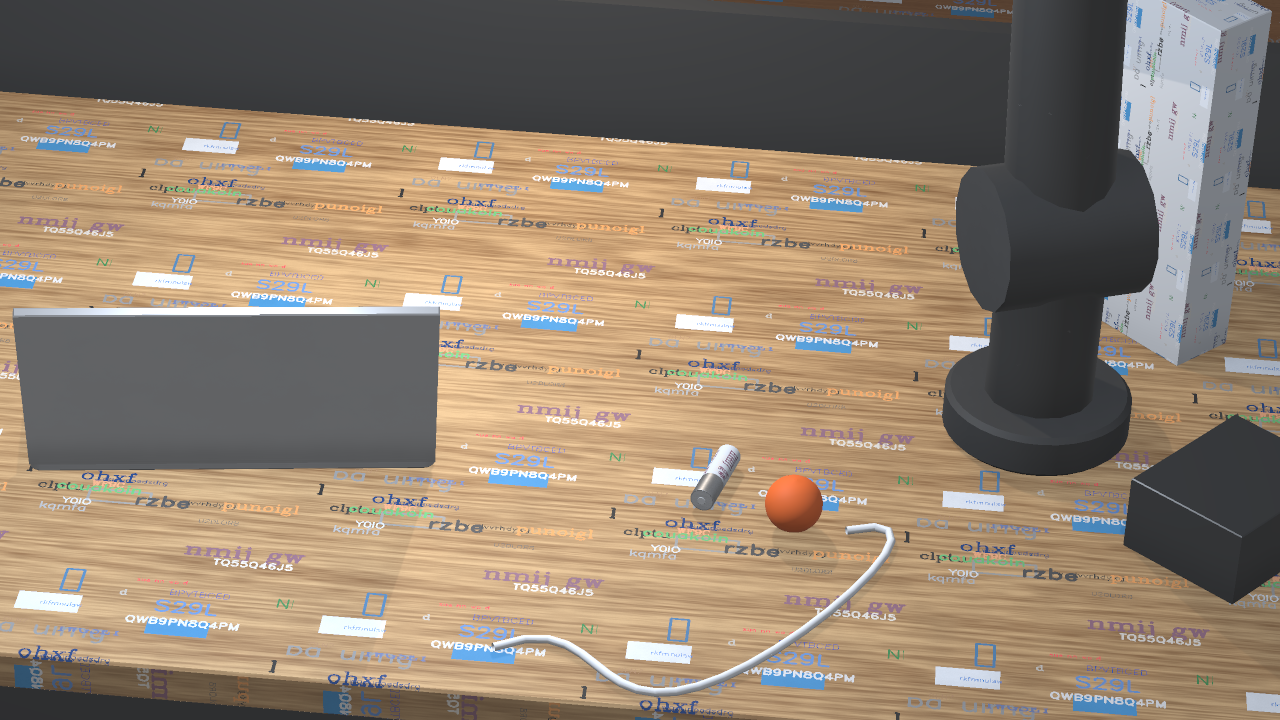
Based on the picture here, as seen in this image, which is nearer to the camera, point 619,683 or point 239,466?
point 619,683

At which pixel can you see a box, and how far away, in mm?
[1212,510], 2911 mm

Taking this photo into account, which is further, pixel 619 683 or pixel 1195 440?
pixel 1195 440

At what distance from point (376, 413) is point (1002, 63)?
0.730 meters

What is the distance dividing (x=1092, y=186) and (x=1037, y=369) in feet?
0.517

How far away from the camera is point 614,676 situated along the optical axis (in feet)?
9.218

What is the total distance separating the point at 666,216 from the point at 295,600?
0.612 m

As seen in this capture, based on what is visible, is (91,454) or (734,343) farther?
(734,343)

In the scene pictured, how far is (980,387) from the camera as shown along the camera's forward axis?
3.083 metres

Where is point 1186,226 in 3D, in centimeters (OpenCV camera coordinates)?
(42.4, -10.3, 312.0)

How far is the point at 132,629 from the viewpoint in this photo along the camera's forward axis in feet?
9.331

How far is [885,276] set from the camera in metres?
3.280

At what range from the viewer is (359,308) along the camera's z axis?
2.868 meters

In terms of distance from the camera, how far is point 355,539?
9.663 ft

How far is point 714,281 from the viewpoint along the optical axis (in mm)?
3264

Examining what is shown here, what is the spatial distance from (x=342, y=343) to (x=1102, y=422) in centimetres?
58.9

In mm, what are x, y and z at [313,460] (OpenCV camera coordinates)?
(-244, 75, 3010)

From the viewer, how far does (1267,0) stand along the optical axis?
5.725 m
